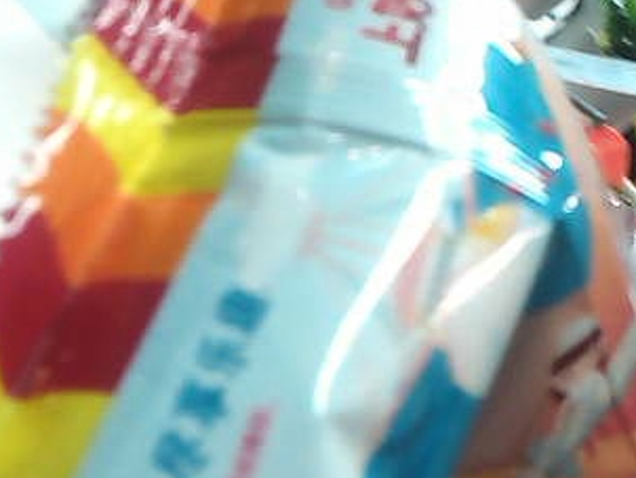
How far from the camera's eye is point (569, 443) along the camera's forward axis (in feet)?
0.321

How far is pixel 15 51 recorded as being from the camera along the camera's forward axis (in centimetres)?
41.5

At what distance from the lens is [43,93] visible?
0.411 metres

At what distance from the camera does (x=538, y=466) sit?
9.9cm

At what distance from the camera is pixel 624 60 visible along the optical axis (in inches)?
53.87
